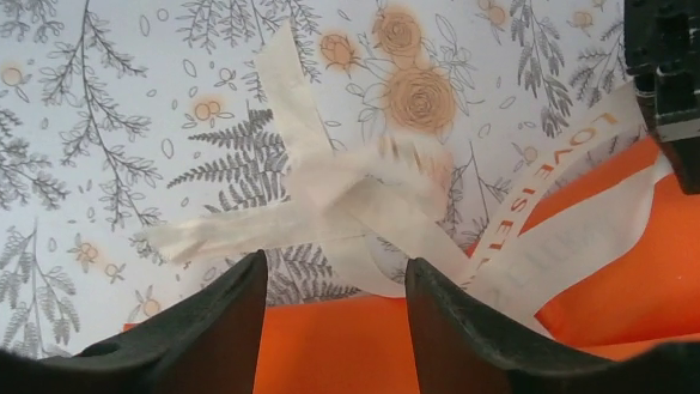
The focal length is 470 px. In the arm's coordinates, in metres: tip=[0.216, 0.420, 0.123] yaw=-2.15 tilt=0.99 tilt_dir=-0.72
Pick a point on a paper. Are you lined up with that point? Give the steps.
Paper: pixel (339, 364)
Spot straight below the gripper: (295, 263)
Offset right in the image ≈ 0.013 m
Offset up in the image ≈ -0.043 m
Image right, in the arm's axes = (cos(yaw), sin(yaw)) = (cos(-2.15), sin(-2.15)) = (-0.547, -0.837)
Image up, in the arm's axes = (-sin(yaw), cos(yaw)) = (0.837, -0.547)
Move = offset right × image right + offset up × image up = 0.013 × (-0.547, -0.837) + (-0.043) × (0.837, -0.547) = (-0.043, 0.013) m
Target = tip + move = (0.216, 0.420) + (-0.043, 0.013) = (0.173, 0.433) m
Distance to move = √((-0.043)² + 0.013²) = 0.045 m
Lined up (within 0.02 m)? 0.045 ≥ 0.02, so no
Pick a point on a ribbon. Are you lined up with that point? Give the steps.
Ribbon: pixel (351, 191)
Spot straight below the gripper: (295, 263)
Offset right in the image ≈ 0.031 m
Offset up in the image ≈ 0.041 m
Image right, in the arm's axes = (cos(yaw), sin(yaw)) = (cos(-2.15), sin(-2.15)) = (-0.547, -0.837)
Image up, in the arm's axes = (-sin(yaw), cos(yaw)) = (0.837, -0.547)
Move = offset right × image right + offset up × image up = 0.031 × (-0.547, -0.837) + 0.041 × (0.837, -0.547) = (0.017, -0.048) m
Target = tip + move = (0.216, 0.420) + (0.017, -0.048) = (0.233, 0.372) m
Distance to move = √(0.017² + (-0.048)²) = 0.051 m
Lined up (within 0.02 m)? 0.051 ≥ 0.02, so no
